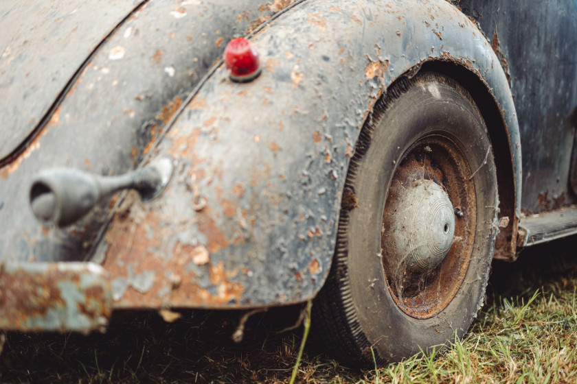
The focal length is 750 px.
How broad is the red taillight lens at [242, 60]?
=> Close to 0.06 m.
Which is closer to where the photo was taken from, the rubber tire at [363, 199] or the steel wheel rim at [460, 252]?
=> That's the rubber tire.
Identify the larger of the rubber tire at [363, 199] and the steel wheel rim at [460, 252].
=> The rubber tire is larger.
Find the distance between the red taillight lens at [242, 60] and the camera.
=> Maybe 1.32 m.
